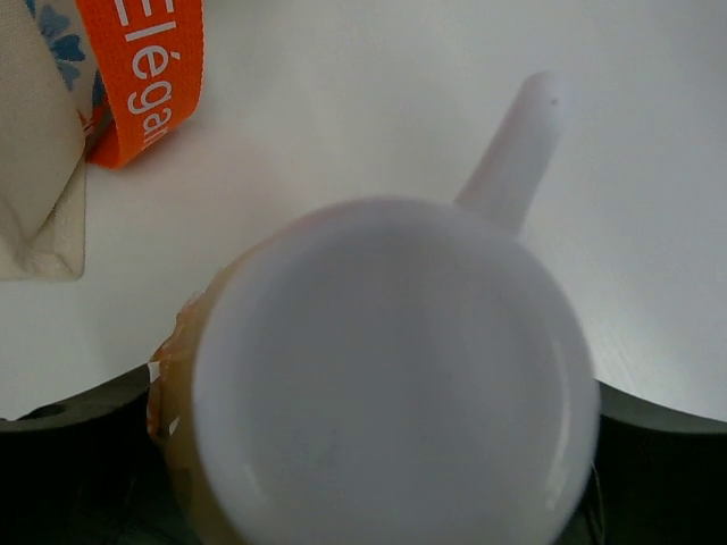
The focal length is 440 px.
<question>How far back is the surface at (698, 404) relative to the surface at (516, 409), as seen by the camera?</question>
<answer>around 5.1 inches</answer>
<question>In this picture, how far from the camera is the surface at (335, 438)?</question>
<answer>around 2.7 inches</answer>
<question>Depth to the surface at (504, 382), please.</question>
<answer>around 3.0 inches</answer>
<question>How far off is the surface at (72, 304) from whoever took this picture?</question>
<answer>around 7.7 inches</answer>
